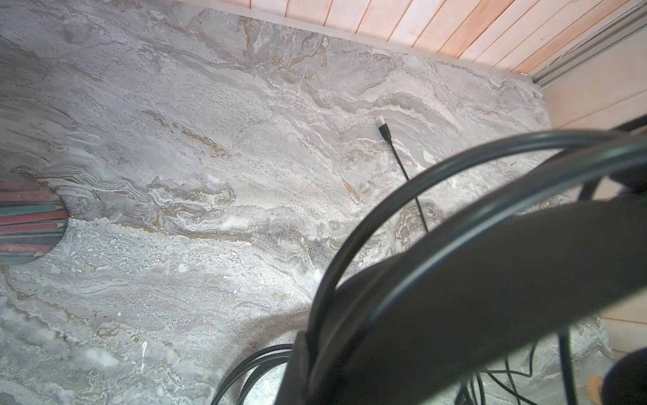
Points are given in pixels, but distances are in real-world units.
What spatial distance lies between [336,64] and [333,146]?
0.153 metres

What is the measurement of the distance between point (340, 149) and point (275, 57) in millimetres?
181

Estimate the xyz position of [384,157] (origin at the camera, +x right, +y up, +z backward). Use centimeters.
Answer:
(10.8, 7.4, -43.3)

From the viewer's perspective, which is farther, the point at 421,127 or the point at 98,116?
the point at 421,127

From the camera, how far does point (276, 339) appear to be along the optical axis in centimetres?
30.9

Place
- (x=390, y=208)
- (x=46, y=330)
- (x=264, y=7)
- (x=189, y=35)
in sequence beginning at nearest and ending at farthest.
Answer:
(x=390, y=208), (x=46, y=330), (x=189, y=35), (x=264, y=7)

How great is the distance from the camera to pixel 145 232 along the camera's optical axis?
284 millimetres

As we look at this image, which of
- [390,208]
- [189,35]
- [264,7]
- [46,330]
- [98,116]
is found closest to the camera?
[390,208]

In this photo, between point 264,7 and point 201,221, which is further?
point 264,7

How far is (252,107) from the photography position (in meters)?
0.367

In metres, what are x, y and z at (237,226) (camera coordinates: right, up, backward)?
(-0.119, -0.032, -0.322)

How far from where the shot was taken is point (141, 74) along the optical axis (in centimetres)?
32.2

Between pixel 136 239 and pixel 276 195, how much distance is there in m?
0.179

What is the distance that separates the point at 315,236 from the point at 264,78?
25.0cm

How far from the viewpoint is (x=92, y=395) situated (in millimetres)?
236

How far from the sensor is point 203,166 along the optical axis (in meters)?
0.324

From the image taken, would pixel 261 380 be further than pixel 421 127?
No

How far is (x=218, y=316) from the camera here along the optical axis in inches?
11.49

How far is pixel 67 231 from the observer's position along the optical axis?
0.258 metres

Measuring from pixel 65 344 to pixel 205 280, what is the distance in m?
0.145

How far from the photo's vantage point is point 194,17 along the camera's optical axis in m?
0.367

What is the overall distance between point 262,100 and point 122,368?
14.42 inches

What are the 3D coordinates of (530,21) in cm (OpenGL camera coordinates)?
(43.8, 35.8, -53.4)
